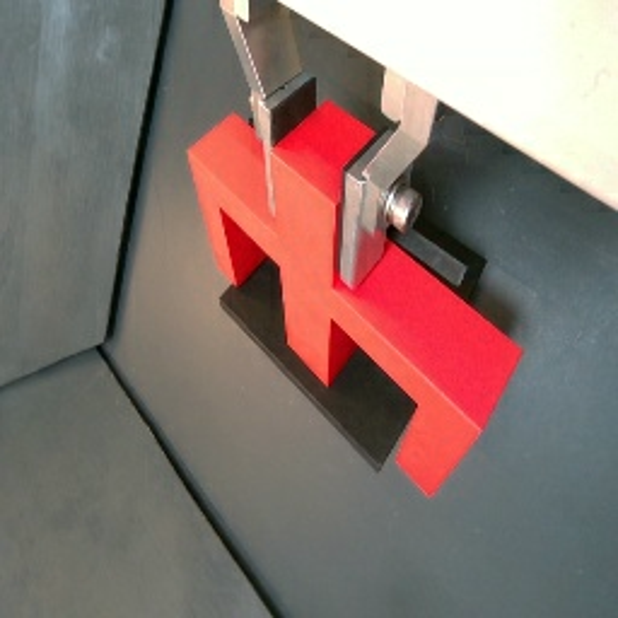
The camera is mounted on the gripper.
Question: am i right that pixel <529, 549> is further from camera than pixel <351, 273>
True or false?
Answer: True.

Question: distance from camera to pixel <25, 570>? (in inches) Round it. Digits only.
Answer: 12

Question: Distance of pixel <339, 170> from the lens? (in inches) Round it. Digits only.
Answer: 5

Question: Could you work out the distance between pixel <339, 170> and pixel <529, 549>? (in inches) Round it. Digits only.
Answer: 7

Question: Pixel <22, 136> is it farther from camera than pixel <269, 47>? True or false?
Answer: True.

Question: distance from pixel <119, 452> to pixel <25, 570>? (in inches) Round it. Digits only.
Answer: 4

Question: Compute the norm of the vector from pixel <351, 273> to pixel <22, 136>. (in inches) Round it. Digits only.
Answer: 12

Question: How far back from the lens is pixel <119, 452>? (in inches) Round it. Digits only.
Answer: 13

